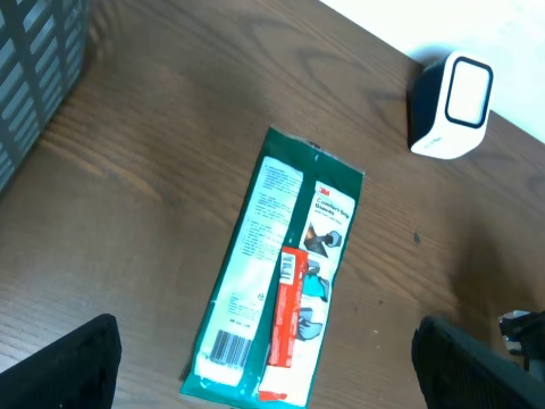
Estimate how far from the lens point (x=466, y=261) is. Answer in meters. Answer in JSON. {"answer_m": 0.526}
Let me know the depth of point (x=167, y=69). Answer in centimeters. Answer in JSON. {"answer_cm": 40.9}
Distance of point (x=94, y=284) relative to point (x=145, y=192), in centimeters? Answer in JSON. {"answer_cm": 10.1}
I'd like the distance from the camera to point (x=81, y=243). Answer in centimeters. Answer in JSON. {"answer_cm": 34.3}
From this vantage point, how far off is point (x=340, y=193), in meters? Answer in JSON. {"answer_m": 0.455}
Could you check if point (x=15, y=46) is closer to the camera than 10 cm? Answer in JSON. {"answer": false}
